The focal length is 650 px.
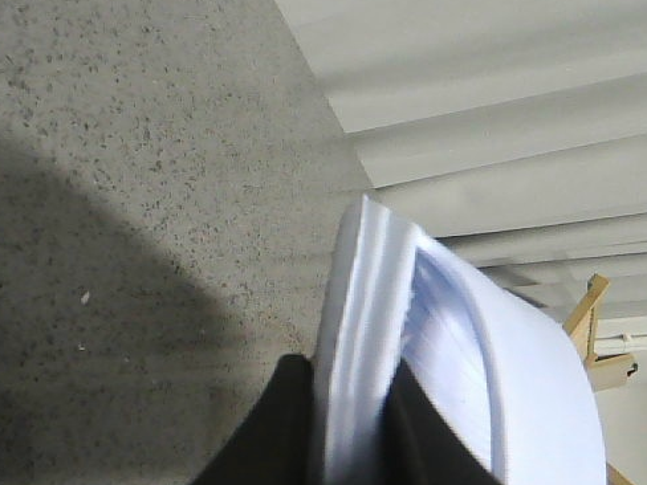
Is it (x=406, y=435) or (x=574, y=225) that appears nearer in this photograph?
(x=406, y=435)

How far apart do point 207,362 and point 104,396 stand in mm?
86

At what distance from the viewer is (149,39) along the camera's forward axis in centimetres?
31.7

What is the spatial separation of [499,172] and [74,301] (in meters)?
0.641

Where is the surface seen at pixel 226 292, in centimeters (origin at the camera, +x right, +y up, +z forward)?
(-5.5, -2.8, 37.0)

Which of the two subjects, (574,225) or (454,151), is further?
(574,225)

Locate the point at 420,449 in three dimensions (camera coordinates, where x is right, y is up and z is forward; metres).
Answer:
(0.012, -0.026, 0.083)

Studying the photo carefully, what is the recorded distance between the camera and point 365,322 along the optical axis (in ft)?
0.323

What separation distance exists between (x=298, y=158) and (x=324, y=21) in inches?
4.51

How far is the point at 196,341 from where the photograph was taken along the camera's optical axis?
0.331 m

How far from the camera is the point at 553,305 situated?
4.070ft

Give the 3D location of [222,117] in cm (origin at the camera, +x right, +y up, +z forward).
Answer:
(-6.0, 7.4, 38.8)

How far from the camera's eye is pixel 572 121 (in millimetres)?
669

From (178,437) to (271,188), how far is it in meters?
0.198

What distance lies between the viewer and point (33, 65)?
0.238m

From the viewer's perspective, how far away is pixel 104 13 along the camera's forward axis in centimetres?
28.3

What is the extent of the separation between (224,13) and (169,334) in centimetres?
21.2

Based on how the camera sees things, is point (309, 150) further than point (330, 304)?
Yes

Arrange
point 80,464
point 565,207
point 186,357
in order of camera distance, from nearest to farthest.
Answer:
point 80,464 < point 186,357 < point 565,207

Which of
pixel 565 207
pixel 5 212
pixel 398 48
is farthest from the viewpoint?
pixel 565 207

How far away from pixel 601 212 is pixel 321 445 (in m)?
0.847

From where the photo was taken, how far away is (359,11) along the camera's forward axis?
51.6 centimetres

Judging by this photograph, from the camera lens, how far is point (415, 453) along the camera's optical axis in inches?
3.26
